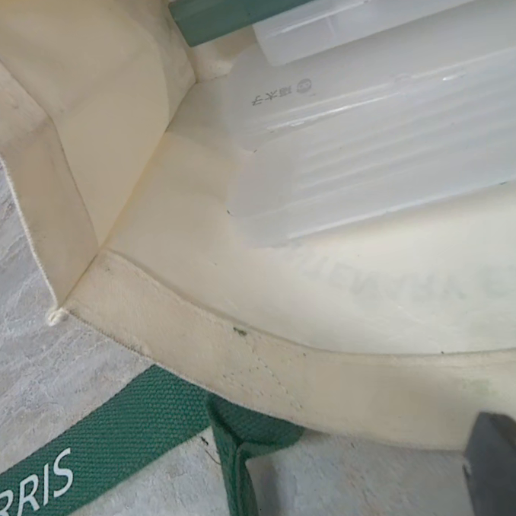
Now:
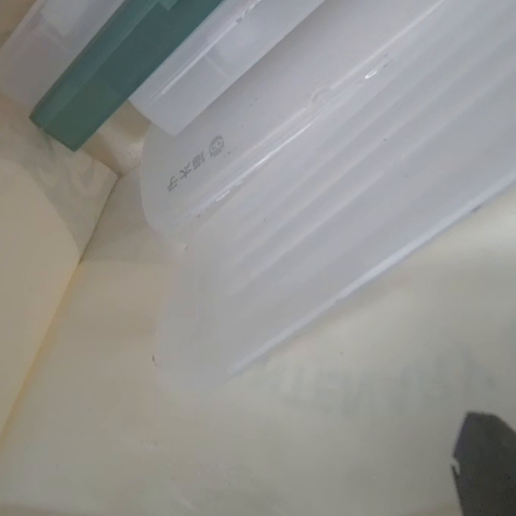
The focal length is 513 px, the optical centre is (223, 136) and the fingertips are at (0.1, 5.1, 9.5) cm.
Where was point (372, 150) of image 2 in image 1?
[434, 129]
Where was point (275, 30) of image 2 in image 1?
[387, 19]
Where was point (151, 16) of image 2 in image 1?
out of view
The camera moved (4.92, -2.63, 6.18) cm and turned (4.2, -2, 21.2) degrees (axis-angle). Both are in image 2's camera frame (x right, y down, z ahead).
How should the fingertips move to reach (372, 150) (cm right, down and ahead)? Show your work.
Match in image 1: (434, 129)
Lens distortion: small
Without the rotation = (434, 129) rotated by (-4.2, 2, -21.2) degrees = (444, 86)
Shift in x = 444 − 372 = 72 px
Pixels from centre = 444 − 223 = 221 px
Depth = (focal length × move right − pixels from centre × move ahead) / shift = (513 × 4.92 − 221 × 6.18) / 72 = (2523.96 − 1365.78) / 72 = 1158.18 / 72 = 16.1 cm
Right of the camera = (x − centre x) × depth / focal length = (372 − 223) × 16.1 / 513 = 4.7 cm
Down from the camera = (y − centre y) × depth / focal length = (150 − 136) × 16.1 / 513 = 0.4 cm
Offset = (right, down, depth) − fingertips = (4.7, 0.4, 16.1) − (0.1, 5.1, 9.5) = (4.6, -4.7, 6.6) cm
Is that point where the fingertips would close? no
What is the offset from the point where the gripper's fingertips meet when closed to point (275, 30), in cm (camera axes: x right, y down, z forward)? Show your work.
Match in image 1: (387, 19)
Lens distortion: small
Without the rotation = (387, 19) rotated by (-4.2, 2, -21.2) degrees = (357, 2)
Shift in x = 357 − 275 = 82 px
Pixels from centre = 357 − 223 = 134 px
Depth = (focal length × move right − pixels from centre × move ahead) / shift = (513 × 4.92 − 134 × 6.18) / 82 = (2523.96 − 828.12) / 82 = 1695.84 / 82 = 20.7 cm
Right of the camera ≈ 2.1 cm
Down from the camera ≈ -4.0 cm
Offset = (right, down, depth) − fingertips = (2.1, -4.0, 20.7) − (0.1, 5.1, 9.5) = (2.0, -9.1, 11.2) cm
Is that point where the fingertips would close? no
